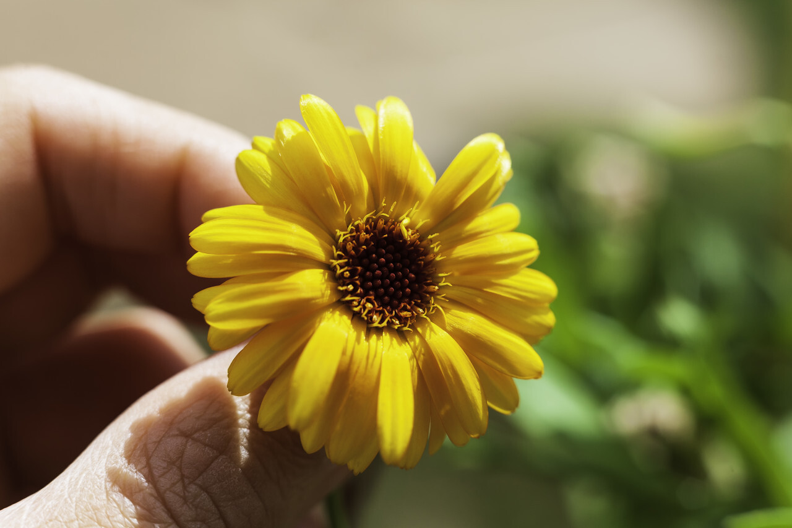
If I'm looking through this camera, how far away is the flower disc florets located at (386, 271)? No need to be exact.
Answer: 0.11 meters
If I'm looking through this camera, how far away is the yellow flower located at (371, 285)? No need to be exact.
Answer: 0.11 meters
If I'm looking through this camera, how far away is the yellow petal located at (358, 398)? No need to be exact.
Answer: 0.09 meters
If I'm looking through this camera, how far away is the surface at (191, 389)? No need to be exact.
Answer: 0.11 meters
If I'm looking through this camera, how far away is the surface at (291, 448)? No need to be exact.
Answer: 0.11 meters
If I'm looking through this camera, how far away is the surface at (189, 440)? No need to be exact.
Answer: 0.10 meters
